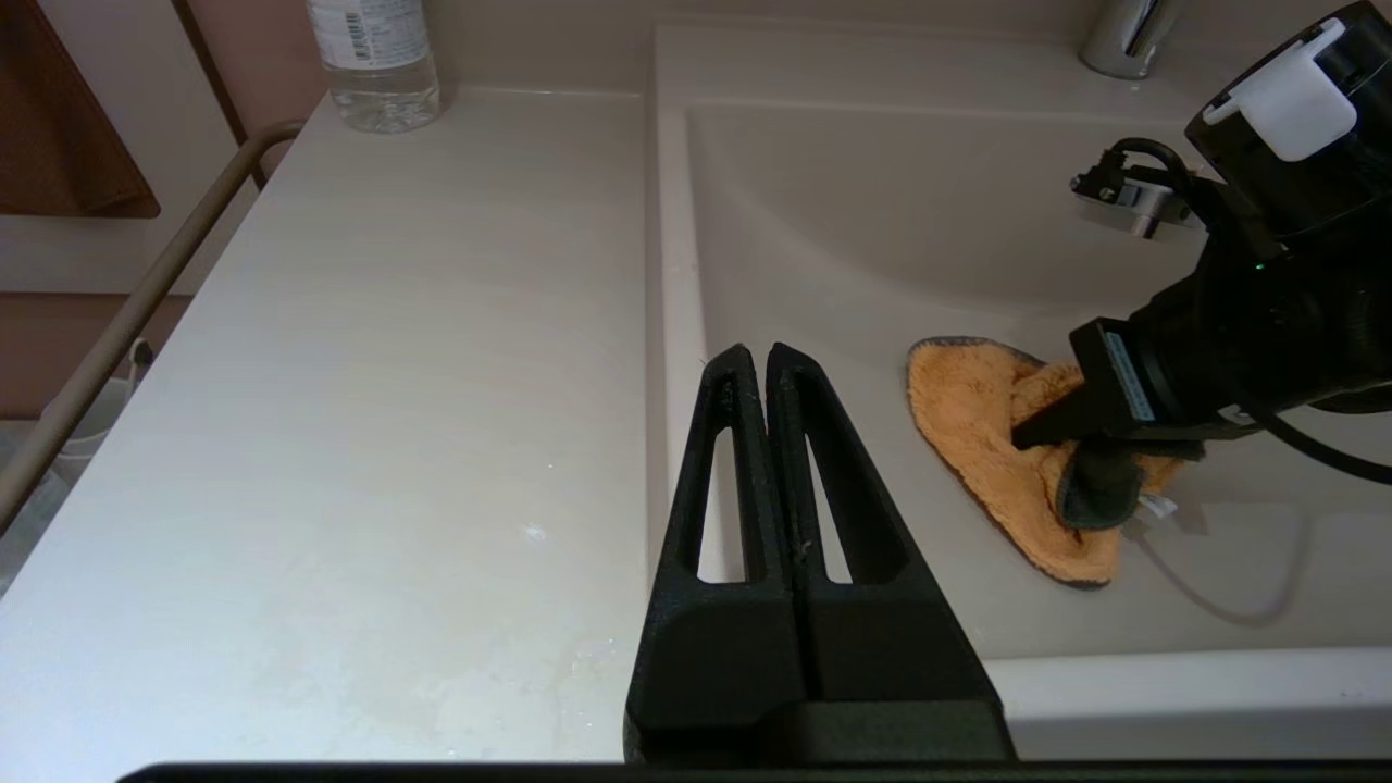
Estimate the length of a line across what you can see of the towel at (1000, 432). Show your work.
Actual span ≈ 13.6 cm
Edges: (908, 374), (1131, 514)
Span in the image = √((1131 - 908)² + (514 - 374)²) = 263 px
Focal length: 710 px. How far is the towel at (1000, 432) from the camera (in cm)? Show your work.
Distance from the camera = focal length · actual span / span in the image = 710 · 13.6 / 263 = 36.7 cm
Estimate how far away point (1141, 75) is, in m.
0.452
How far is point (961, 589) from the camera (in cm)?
34.2
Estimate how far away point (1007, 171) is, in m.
0.434
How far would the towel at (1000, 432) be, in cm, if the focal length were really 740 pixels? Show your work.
Distance from the camera = focal length · actual span / span in the image = 740 · 13.6 / 263 = 38.3 cm
